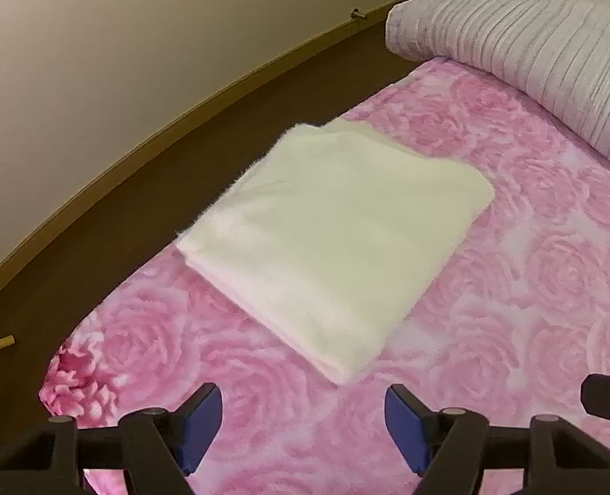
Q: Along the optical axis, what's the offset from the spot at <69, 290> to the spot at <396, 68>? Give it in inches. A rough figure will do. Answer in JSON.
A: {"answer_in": 20}
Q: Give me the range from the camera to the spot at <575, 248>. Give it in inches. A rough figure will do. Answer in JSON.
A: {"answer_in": 18}
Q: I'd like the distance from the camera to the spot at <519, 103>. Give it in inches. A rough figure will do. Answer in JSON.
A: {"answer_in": 24}
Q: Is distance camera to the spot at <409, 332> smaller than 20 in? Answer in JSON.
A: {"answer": true}
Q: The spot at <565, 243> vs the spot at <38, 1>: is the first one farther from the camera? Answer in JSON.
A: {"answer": false}
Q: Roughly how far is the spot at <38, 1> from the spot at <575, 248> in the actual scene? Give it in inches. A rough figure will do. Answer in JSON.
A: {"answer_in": 45}
